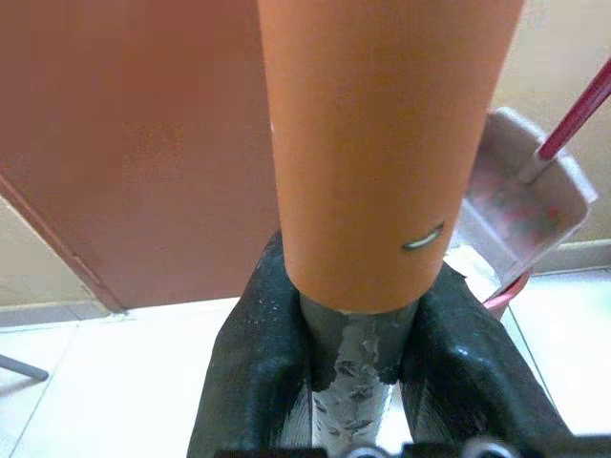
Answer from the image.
Looking at this photo, is the point at (x=504, y=300) or the handle located at (x=382, y=143) farther from where the picture was taken?
point at (x=504, y=300)

